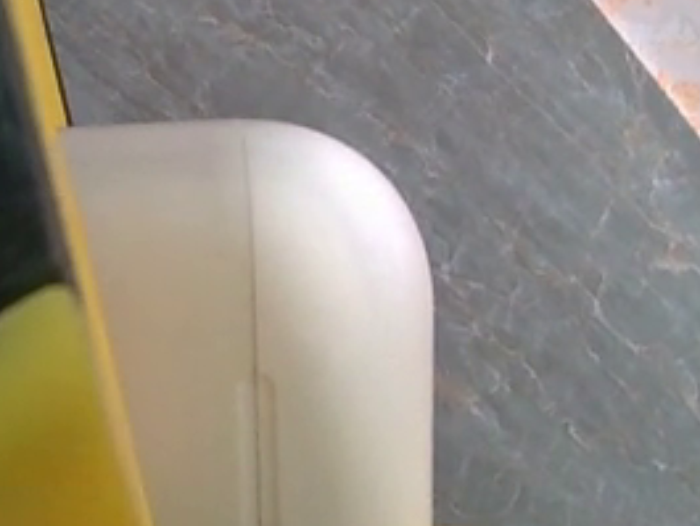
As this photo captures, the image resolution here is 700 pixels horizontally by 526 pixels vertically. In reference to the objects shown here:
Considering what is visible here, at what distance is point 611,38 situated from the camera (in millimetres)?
610

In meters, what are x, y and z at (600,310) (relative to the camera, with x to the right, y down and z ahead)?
(0.114, 0.021, 0.504)

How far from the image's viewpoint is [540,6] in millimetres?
594

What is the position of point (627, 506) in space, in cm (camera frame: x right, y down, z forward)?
(11.3, 10.0, 45.9)

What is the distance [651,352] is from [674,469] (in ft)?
0.180

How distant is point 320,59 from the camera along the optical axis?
0.496m

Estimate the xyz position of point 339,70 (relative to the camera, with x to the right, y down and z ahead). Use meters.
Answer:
(-0.006, -0.093, 0.498)

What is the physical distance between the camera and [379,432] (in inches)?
3.02

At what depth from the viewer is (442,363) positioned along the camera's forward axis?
17.60 inches

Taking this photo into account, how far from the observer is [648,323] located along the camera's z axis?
1.689 ft

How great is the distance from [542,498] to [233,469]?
0.384 m

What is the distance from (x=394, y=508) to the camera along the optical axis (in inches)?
3.08

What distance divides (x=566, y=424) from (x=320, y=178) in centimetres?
40.4

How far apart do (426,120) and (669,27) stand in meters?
0.194

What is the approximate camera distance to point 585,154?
0.551 metres

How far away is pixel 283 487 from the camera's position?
0.074 meters

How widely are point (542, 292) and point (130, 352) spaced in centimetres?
43.3

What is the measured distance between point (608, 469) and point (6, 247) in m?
0.445
